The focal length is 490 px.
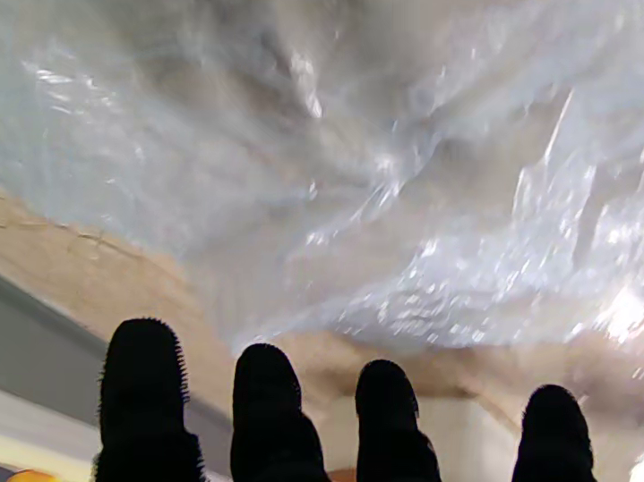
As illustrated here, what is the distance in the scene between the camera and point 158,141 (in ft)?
0.750

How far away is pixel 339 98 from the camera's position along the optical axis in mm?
183

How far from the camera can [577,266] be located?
0.222 meters

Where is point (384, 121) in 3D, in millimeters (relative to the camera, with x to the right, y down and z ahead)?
(24, -45, 185)

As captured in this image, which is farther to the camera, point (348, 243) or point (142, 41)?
point (348, 243)

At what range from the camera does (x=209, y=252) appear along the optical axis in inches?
11.93

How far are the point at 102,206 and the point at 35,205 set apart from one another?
50 mm

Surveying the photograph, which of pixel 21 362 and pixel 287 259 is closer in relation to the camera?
pixel 287 259

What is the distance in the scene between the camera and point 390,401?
11.7 cm

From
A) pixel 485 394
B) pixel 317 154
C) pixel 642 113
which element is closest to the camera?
pixel 642 113

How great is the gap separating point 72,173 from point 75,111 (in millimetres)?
53

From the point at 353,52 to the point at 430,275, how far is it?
13.6cm

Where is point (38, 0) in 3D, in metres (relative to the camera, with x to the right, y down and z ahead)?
(-0.095, -0.081, 0.184)

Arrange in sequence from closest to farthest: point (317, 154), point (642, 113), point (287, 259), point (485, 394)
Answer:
point (642, 113), point (317, 154), point (287, 259), point (485, 394)

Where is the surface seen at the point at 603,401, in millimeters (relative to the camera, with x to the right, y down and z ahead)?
(214, 123, 341)

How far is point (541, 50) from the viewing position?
0.475ft

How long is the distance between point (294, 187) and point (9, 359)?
0.373 metres

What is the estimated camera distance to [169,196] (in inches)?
10.35

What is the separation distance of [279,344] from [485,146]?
0.867 ft

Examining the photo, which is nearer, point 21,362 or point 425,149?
point 425,149

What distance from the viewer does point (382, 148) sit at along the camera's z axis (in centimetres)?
19.7

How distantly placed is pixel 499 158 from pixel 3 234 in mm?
326

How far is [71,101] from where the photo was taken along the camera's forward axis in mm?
223
